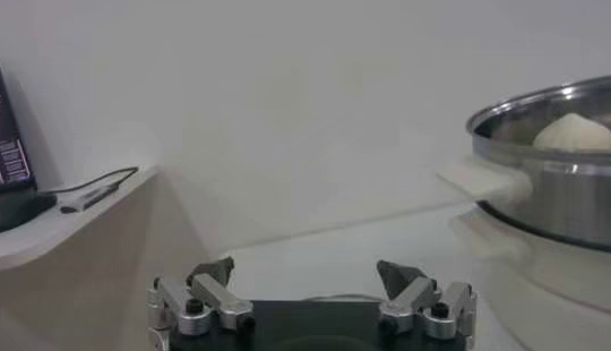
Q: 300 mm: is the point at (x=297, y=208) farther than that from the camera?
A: yes
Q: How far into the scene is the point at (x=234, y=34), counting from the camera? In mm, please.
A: 653 mm
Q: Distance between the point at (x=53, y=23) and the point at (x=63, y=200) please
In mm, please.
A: 340 mm
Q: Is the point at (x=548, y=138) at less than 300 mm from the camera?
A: no
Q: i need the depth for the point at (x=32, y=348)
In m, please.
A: 0.853 m
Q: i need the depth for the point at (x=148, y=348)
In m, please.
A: 0.841 m
